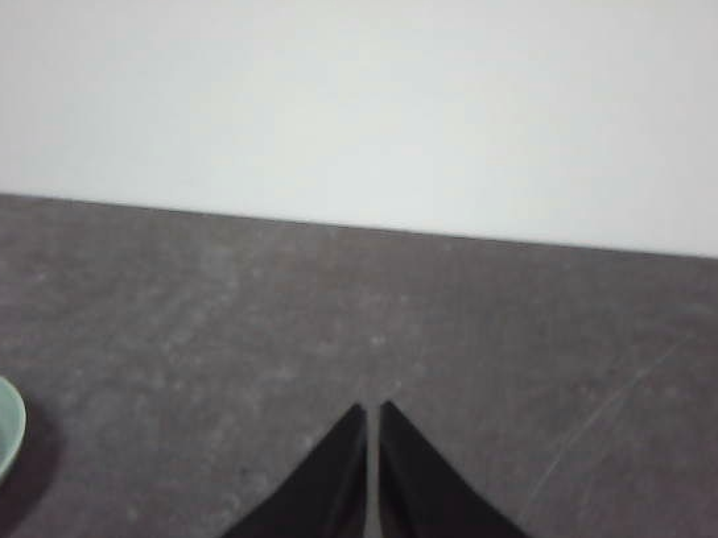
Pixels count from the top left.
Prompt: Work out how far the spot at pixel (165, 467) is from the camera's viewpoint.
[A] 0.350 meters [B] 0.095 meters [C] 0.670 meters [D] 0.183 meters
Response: [A] 0.350 meters

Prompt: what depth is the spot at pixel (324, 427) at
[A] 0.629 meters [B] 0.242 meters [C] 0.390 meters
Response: [C] 0.390 meters

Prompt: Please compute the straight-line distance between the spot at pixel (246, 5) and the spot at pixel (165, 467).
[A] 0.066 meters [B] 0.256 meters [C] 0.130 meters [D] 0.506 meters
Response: [D] 0.506 meters

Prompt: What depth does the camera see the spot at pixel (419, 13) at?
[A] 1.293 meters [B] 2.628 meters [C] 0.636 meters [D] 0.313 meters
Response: [C] 0.636 meters

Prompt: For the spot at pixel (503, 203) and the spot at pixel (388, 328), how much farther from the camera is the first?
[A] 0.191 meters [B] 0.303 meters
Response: [A] 0.191 meters

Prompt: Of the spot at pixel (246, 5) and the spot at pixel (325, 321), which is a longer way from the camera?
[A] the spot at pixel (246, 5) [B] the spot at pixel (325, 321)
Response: [A] the spot at pixel (246, 5)

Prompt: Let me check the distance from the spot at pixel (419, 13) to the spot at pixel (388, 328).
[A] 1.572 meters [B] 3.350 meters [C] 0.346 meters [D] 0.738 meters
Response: [C] 0.346 meters

